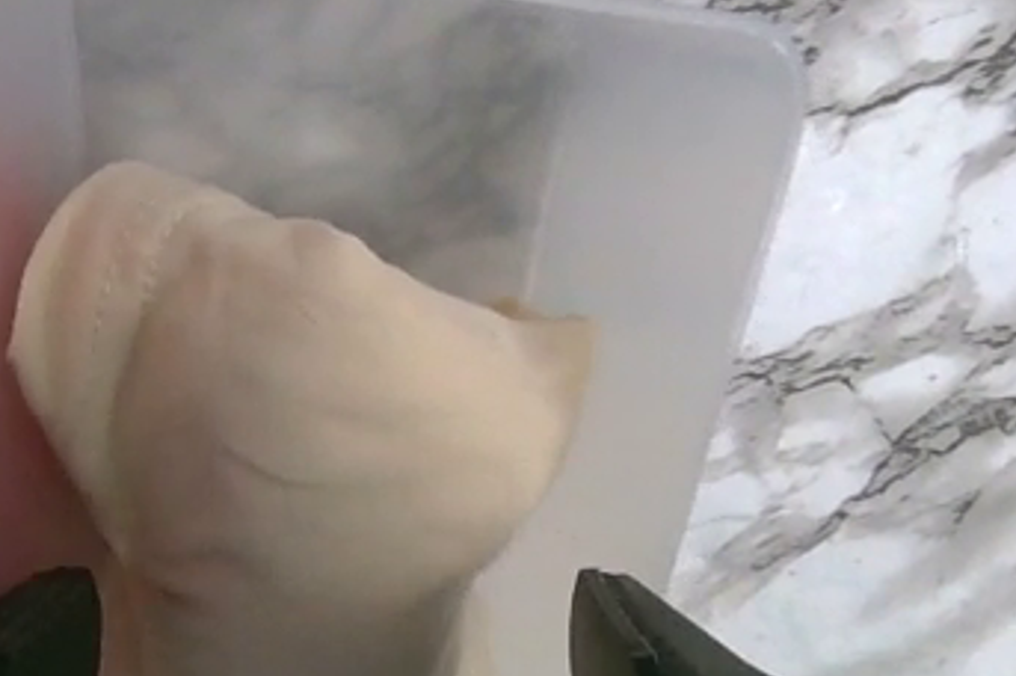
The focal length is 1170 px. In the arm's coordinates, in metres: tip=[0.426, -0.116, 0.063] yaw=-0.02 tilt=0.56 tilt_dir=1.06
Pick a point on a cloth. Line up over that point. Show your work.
Cloth: pixel (306, 440)
Going straight down, the gripper lands at: (333, 600)
Offset right in the image ≈ -0.004 m
Offset up in the image ≈ 0.025 m
Image right, in the arm's axes = (cos(yaw), sin(yaw)) = (cos(-0.02), sin(-0.02)) = (1.000, -0.020)
Image up, in the arm's axes = (-sin(yaw), cos(yaw)) = (0.020, 1.000)
Move = offset right × image right + offset up × image up = -0.004 × (1.000, -0.020) + 0.025 × (0.020, 1.000) = (-0.004, 0.025) m
New position = tip + move = (0.426, -0.116) + (-0.004, 0.025) = (0.422, -0.091) m
Distance to move = √((-0.004)² + 0.025²) = 0.025 m
Already lined up (within 0.02 m)? 0.025 ≥ 0.02, so no
